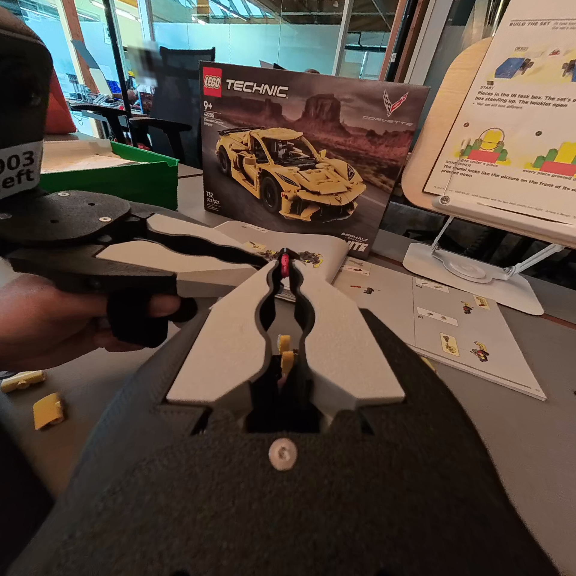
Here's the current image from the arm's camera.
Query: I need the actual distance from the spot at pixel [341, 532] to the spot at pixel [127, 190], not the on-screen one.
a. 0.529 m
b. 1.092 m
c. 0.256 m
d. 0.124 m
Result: a.
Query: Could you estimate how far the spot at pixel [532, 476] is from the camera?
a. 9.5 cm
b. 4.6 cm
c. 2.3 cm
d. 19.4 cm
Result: d.
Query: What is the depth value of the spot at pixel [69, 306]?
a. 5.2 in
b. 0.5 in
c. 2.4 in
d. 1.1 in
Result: a.
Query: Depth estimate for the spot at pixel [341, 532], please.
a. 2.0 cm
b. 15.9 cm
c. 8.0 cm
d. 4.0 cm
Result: d.
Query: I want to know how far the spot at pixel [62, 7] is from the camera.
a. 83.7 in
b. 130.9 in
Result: b.
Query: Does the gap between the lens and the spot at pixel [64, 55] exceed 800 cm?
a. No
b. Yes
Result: a.
